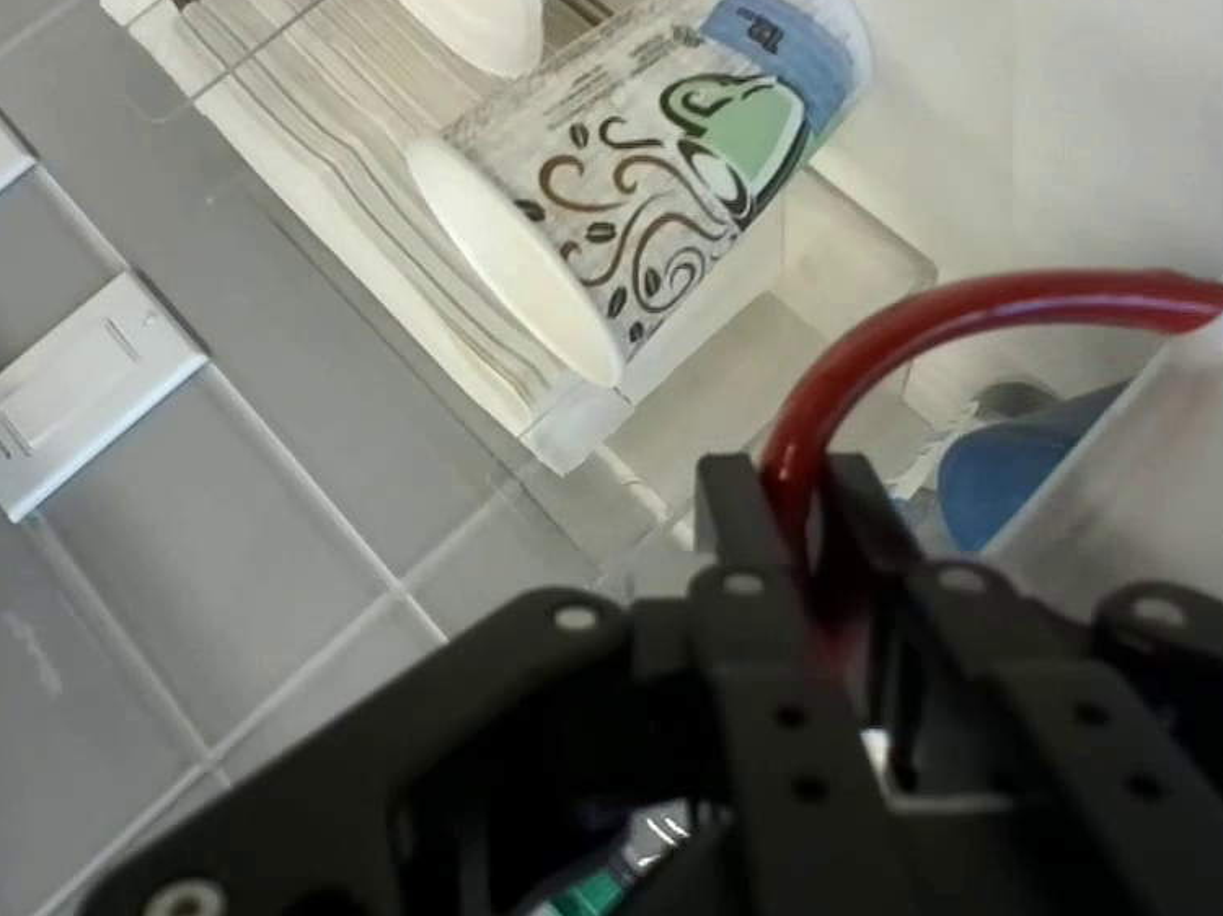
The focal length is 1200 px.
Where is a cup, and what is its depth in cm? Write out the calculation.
Position in the image: (602, 178)
Edge pixels: (567, 48), (753, 221)
Apparent size = √((753 - 567)² + (221 - 48)²) = 254 px
True size ≈ 6.9 cm
Distance = focal length × true size / apparent size = 1200 × 6.9 / 254 = 32.6 cm
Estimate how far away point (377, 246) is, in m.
0.439
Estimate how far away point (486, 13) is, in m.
0.409
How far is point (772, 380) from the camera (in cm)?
51.8
